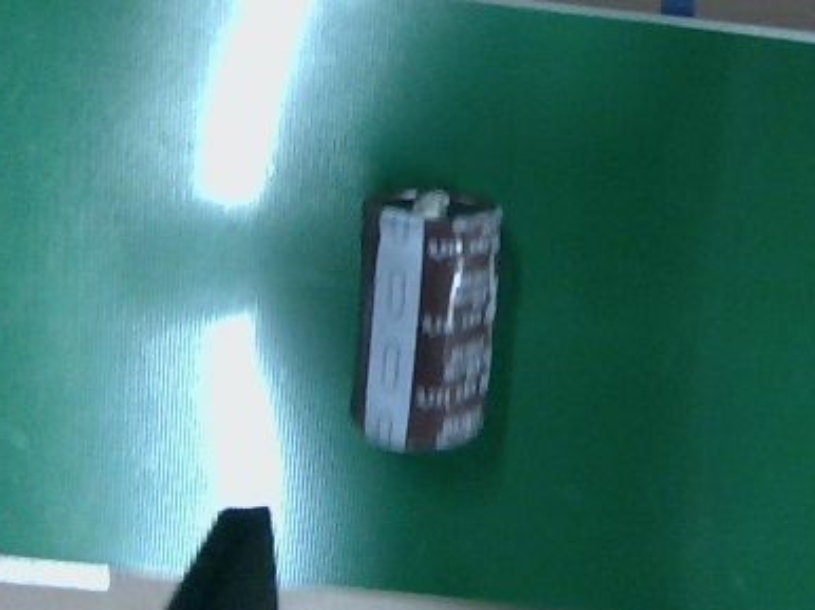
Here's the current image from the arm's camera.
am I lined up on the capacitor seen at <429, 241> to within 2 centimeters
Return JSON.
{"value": false}
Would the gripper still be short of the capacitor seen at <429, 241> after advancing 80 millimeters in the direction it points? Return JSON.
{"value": false}
